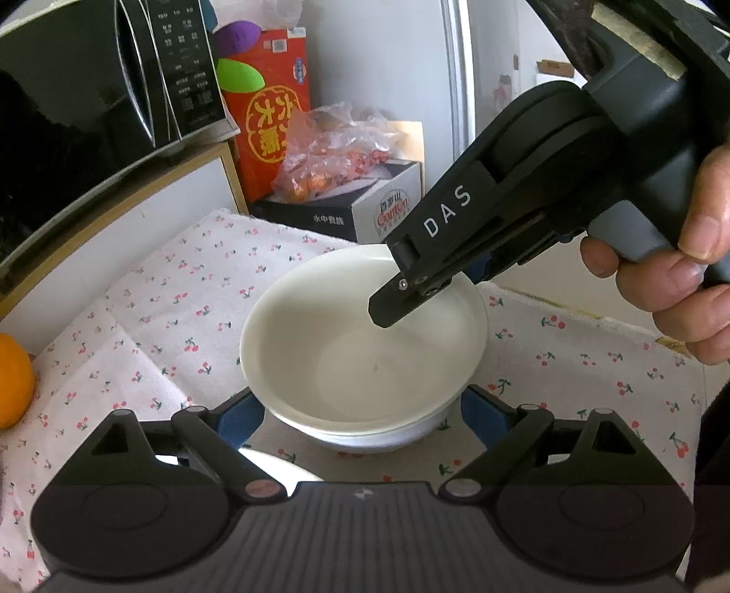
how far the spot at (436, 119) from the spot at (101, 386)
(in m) ~0.733 m
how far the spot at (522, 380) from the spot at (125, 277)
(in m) ~0.437 m
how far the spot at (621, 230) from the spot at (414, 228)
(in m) ~0.079 m
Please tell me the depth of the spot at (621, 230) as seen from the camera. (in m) ~0.095 m
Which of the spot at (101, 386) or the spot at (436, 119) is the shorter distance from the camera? The spot at (101, 386)
